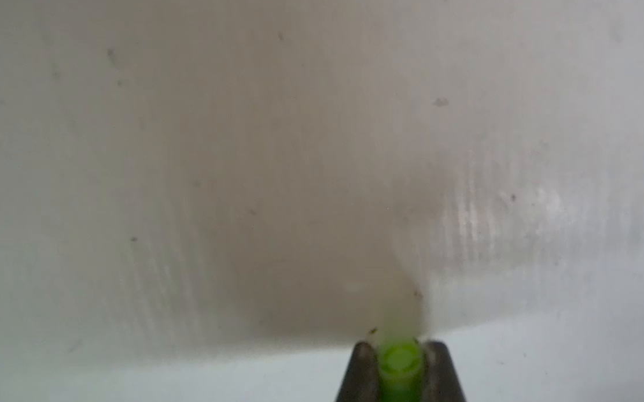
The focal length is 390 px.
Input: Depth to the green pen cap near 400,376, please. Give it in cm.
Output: roughly 9.3 centimetres
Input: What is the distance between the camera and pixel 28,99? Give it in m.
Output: roughly 0.084 metres
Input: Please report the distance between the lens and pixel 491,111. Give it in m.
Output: roughly 0.076 metres
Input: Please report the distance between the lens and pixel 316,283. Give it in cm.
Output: roughly 10.0 centimetres
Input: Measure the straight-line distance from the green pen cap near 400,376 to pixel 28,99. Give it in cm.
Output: roughly 9.2 centimetres
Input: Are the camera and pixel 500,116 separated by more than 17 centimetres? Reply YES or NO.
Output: NO
